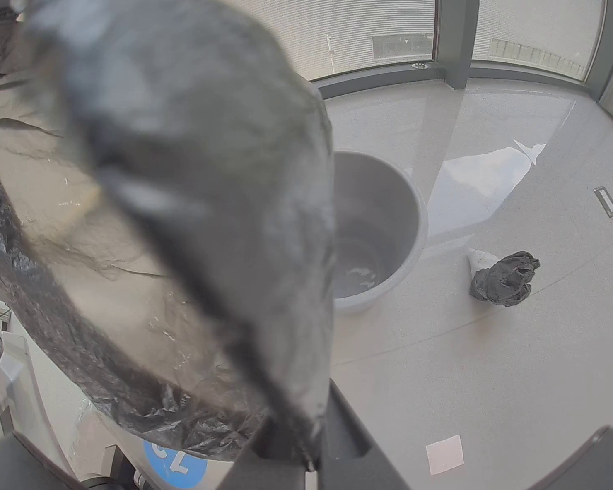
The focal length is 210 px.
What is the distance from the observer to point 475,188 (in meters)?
0.475

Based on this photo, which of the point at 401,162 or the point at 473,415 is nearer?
the point at 473,415

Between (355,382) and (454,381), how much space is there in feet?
0.662

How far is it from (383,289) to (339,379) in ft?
0.937

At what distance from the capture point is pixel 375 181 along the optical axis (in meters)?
0.307

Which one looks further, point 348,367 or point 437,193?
point 437,193

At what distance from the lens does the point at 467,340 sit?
0.347m

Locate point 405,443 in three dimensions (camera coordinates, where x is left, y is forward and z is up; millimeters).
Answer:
(-194, 286, -380)

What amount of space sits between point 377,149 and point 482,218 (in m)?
0.351

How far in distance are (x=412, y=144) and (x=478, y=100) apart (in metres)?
0.469

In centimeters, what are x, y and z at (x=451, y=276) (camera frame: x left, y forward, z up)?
(-31.7, 41.0, -6.3)

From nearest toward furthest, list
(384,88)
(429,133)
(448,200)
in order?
1. (448,200)
2. (429,133)
3. (384,88)

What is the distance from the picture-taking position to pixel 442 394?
31.4 centimetres

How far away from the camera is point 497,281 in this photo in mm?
266

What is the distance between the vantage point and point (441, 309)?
0.389 metres

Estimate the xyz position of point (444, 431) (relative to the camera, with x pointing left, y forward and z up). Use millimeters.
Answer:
(-272, 277, -357)

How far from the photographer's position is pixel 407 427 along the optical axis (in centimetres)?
30.2

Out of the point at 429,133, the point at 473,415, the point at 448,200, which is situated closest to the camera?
the point at 473,415

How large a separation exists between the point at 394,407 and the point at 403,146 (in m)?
0.674

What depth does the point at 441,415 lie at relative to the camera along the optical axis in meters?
0.295

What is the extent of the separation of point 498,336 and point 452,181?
39.7 centimetres

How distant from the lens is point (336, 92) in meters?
0.767

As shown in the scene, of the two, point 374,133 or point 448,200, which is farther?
point 374,133
